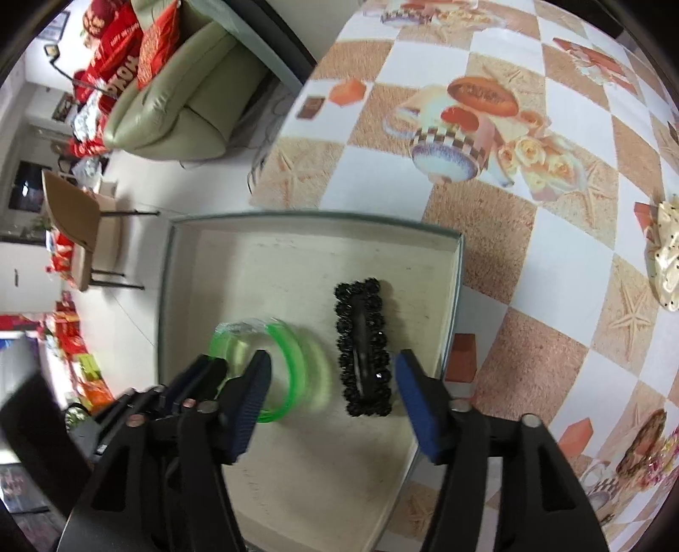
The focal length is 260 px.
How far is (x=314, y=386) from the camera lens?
0.158 m

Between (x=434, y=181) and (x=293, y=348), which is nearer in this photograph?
(x=434, y=181)

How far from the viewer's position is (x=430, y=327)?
0.135 m

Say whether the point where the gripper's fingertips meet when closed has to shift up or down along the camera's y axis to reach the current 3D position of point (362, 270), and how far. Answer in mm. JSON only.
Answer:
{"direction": "up", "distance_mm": 48}

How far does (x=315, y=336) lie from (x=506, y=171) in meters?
0.157

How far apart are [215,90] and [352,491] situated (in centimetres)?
94.9

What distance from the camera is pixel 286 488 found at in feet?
0.539

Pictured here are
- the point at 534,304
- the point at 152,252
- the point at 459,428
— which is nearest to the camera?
the point at 459,428

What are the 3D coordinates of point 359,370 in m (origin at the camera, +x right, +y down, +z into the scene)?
(0.015, 0.045, 0.140)

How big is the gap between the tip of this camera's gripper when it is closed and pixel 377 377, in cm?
2.6

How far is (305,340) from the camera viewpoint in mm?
163

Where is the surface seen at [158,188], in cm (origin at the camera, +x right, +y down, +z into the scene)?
(-103.9, -60.7, 122.1)

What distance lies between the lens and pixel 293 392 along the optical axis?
153mm

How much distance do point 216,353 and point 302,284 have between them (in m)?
0.087

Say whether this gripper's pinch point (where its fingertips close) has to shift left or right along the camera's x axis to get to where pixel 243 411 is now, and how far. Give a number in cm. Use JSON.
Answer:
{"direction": "left", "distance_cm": 3.1}

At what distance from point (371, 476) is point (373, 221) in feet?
0.519

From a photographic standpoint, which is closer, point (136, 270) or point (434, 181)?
point (434, 181)

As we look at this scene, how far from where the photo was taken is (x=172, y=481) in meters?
0.089

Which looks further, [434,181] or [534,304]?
[434,181]

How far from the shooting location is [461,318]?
5.16 inches

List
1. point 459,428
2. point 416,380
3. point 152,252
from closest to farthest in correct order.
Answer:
1. point 459,428
2. point 416,380
3. point 152,252

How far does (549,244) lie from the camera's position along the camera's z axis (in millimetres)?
109

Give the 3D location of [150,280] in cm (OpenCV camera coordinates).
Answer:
(-101.4, -5.6, 120.1)

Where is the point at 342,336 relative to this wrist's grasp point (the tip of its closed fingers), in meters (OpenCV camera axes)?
(0.004, -0.010, 0.019)

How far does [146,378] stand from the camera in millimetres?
1251

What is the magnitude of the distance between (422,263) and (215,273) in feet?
0.509

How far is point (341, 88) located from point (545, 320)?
21.5 cm
